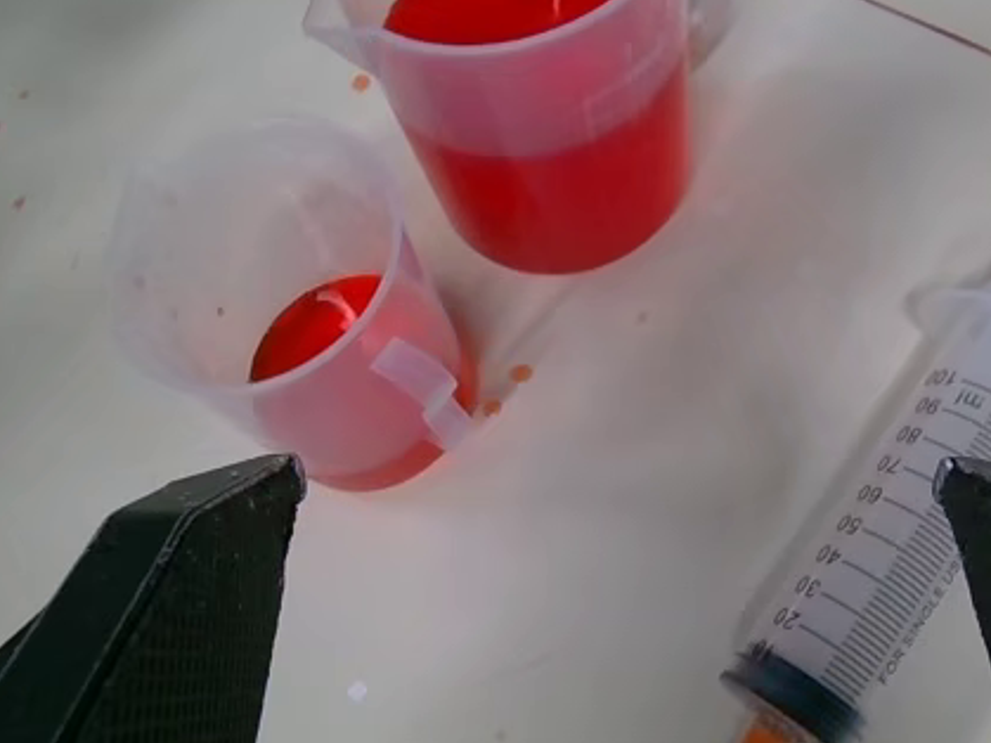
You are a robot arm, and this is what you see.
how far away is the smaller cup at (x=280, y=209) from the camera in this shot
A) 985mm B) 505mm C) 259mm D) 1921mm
C) 259mm
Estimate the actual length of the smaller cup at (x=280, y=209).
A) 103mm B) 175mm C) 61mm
A) 103mm
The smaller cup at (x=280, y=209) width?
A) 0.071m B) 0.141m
A) 0.071m
